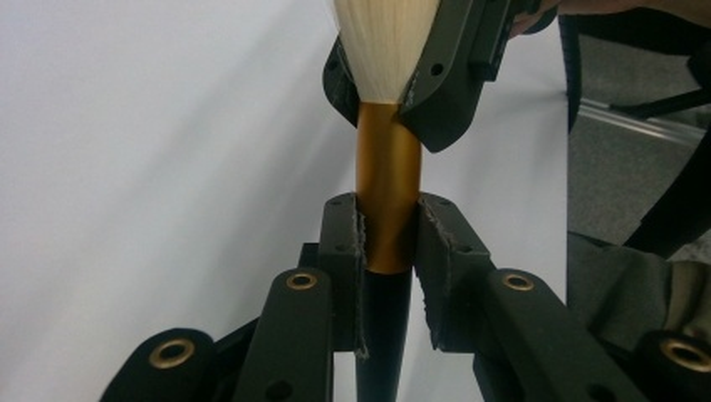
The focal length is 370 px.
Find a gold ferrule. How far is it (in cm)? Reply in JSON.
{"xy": [388, 156], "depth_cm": 8.5}
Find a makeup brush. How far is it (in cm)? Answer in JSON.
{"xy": [383, 25], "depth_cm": 8.5}
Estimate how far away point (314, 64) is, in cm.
31.0
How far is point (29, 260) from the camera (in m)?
0.202
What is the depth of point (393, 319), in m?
0.095
